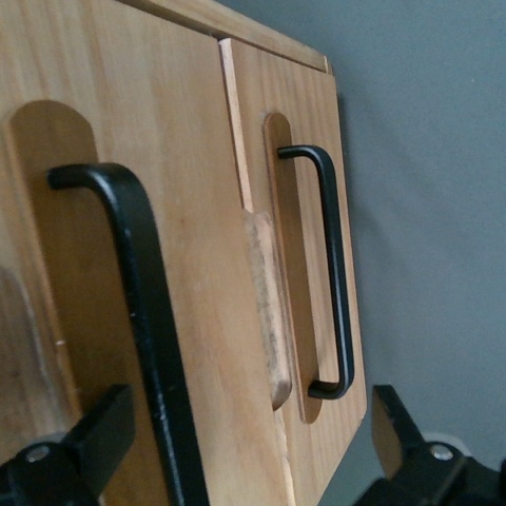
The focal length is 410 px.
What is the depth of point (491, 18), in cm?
28.5
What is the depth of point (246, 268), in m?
0.227
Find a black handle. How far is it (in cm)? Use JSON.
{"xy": [117, 187], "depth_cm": 11.9}
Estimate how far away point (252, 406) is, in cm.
22.6
